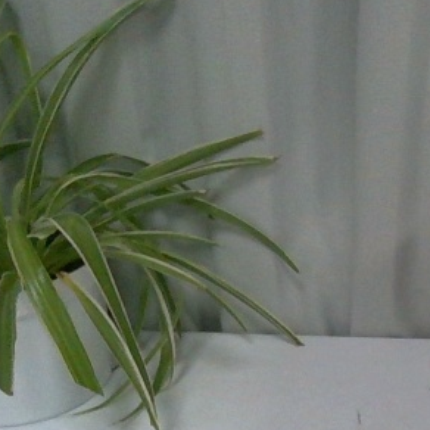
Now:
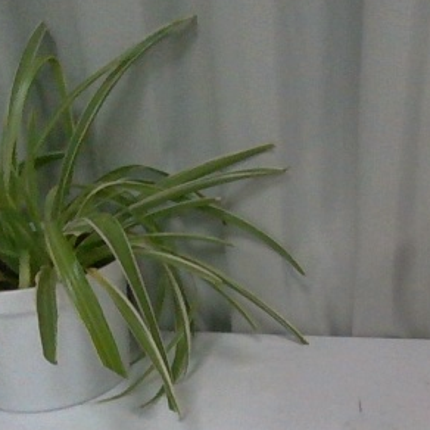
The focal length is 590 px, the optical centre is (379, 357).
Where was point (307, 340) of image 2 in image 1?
[301, 341]
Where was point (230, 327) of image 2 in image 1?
[220, 326]
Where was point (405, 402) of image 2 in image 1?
[407, 412]
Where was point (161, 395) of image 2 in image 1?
[142, 408]
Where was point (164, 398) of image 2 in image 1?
[145, 412]
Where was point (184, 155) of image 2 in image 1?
[165, 143]
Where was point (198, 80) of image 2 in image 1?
[177, 59]
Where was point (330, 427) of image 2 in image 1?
out of view
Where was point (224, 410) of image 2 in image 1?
[212, 422]
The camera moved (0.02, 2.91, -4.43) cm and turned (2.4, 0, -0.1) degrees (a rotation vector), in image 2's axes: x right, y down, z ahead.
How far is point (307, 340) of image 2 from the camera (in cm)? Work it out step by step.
Match in image 1: (301, 341)
Lens distortion: small
With the camera's turn undone = (301, 341) rotated by (-2.4, 0, 0.1) degrees = (301, 366)
Disparity in y = 366 − 340 = 26 px
Pixels from centre = 366 − 357 = 9 px
Depth = (focal length × move down − pixels from centre × move ahead) / disparity = (590 × 2.91 − 9 × (-4.43)) / 26 = (1716.9 − (-39.87)) / 26 = 1756.77 / 26 = 67.6 cm
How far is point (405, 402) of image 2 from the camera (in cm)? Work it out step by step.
Match in image 1: (407, 412)
Lens distortion: small
With the camera's turn undone = (407, 412) rotated by (-2.4, 0, 0.1) degrees = (407, 437)
Disparity in y = 437 − 402 = 35 px
Pixels from centre = 437 − 357 = 80 px
Depth = (focal length × move down − pixels from centre × move ahead) / disparity = (590 × 2.91 − 80 × (-4.43)) / 35 = (1716.9 − (-354.4)) / 35 = 2071.3 / 35 = 59.2 cm
